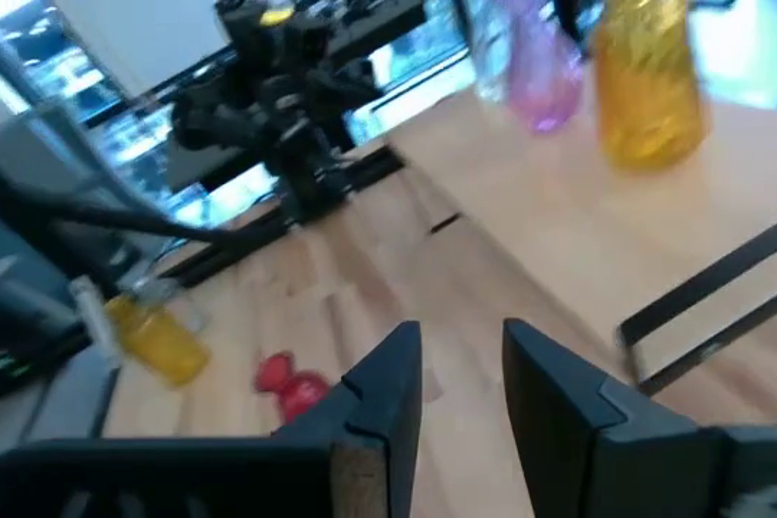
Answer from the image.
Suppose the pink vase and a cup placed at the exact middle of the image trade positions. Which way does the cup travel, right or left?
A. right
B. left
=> A
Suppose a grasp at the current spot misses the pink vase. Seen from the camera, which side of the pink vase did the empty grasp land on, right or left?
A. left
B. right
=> A
